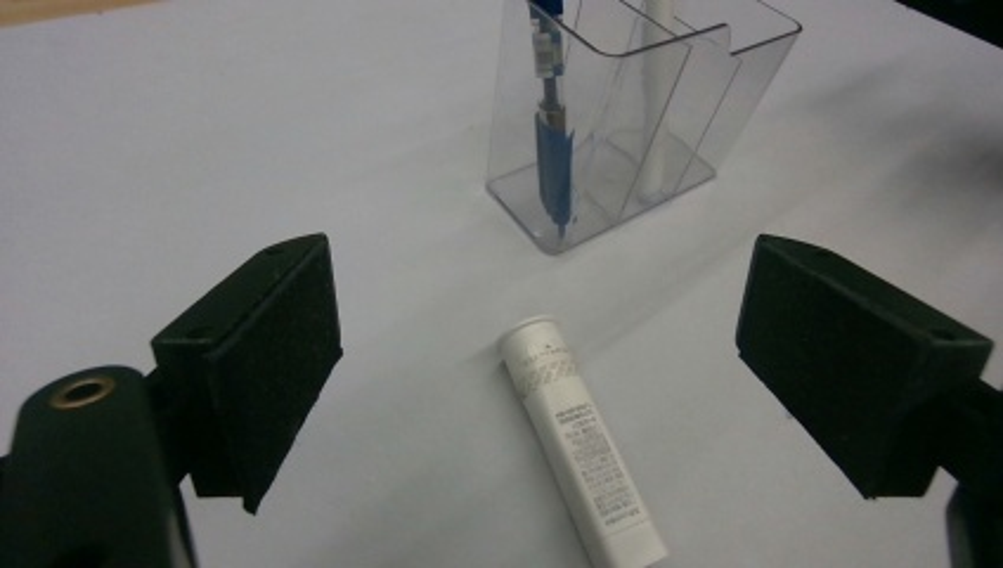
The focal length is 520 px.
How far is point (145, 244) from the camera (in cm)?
22.9
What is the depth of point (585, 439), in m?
0.174
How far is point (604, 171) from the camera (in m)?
0.215
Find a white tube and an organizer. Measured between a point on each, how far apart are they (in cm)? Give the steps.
White tube: at (618, 533), depth ~ 15.8 cm
Organizer: at (628, 91), depth ~ 18.3 cm
Gap across the image ~ 14.6 cm
Depth gap = 18.3 - 15.8 = 2.5 cm
Straight-line distance = sqrt(gap across the image**2 + depth gap**2) = sqrt(14.6**2 + 2.5**2) = 14.8 cm
